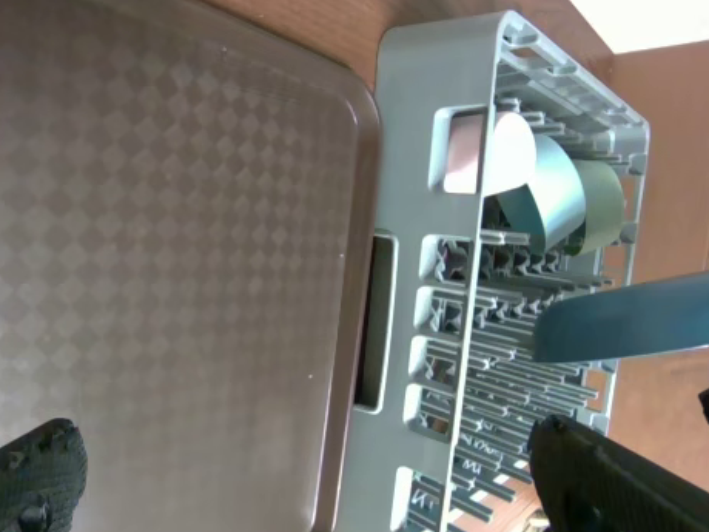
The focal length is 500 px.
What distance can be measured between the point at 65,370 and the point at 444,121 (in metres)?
0.31

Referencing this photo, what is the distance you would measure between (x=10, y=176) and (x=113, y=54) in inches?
3.27

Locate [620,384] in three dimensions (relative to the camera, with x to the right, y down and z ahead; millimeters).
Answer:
(438, 197, 875)

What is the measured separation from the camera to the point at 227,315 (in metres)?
0.33

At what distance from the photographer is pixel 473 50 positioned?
0.37 m

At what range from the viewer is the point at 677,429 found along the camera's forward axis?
826 mm

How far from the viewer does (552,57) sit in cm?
44.2

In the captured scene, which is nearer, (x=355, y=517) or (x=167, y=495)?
(x=167, y=495)

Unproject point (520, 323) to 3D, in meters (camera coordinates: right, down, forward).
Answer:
(0.190, 0.066, 0.602)

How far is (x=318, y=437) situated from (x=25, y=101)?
32.1 cm

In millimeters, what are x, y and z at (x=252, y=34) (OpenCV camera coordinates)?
(-65, -147, 312)

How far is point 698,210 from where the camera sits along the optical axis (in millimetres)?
812

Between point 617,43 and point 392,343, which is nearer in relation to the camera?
point 392,343

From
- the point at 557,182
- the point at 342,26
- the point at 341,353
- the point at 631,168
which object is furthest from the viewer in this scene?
the point at 631,168

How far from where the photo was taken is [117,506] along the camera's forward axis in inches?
11.14

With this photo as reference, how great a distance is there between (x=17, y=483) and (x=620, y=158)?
0.80 m

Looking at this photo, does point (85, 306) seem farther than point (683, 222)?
No

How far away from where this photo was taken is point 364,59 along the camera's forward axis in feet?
1.32

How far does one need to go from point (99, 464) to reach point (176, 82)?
0.22 meters

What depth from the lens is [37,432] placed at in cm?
7.9

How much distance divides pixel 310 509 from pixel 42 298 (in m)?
0.29

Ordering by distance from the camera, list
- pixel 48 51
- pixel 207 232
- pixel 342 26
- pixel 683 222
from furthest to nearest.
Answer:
pixel 683 222
pixel 342 26
pixel 207 232
pixel 48 51

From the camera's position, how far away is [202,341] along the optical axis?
0.32 m
